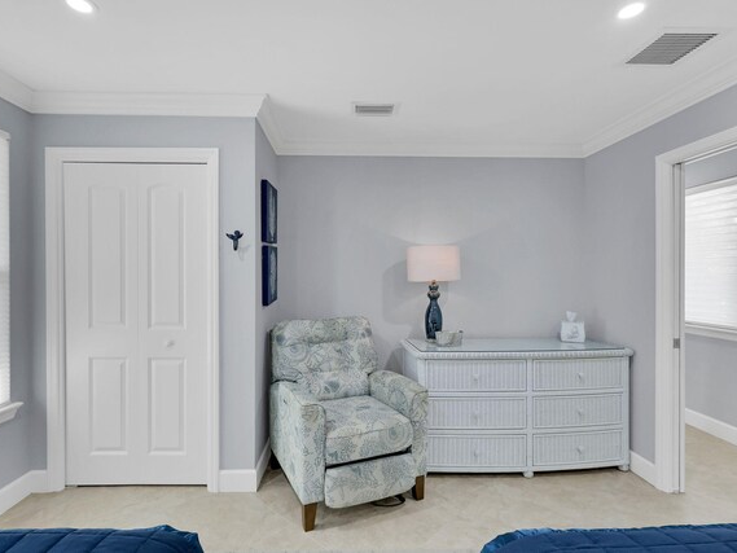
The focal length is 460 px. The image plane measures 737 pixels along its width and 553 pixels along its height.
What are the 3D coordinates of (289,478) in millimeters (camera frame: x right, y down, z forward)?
(-469, 1198, 2711)

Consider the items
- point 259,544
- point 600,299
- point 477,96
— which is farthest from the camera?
point 600,299

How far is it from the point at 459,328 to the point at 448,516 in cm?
157

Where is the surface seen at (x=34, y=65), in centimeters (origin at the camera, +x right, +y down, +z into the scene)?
(-175, -111, 235)

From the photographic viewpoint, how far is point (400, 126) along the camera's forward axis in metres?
3.33

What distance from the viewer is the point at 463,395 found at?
3160 mm

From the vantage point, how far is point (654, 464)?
9.97ft

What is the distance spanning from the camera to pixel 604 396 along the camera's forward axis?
325cm

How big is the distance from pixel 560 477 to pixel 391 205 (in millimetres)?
2340

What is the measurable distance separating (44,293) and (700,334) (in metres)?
5.06

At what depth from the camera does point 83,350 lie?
2799 millimetres

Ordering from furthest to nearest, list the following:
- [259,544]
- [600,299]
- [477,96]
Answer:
[600,299] > [477,96] > [259,544]

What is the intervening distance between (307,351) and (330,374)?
0.23 meters

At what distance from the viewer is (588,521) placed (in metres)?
2.62

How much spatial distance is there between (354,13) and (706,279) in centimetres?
389

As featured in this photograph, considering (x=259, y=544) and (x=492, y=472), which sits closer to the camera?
(x=259, y=544)

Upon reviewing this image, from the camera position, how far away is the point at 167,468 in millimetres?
2849

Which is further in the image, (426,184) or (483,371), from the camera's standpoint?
(426,184)

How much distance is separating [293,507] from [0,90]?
113 inches

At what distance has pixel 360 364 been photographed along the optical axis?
130 inches

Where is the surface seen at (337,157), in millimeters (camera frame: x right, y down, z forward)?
(-257, -979, 3769)

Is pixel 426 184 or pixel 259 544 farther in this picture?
pixel 426 184

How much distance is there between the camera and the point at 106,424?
282 cm
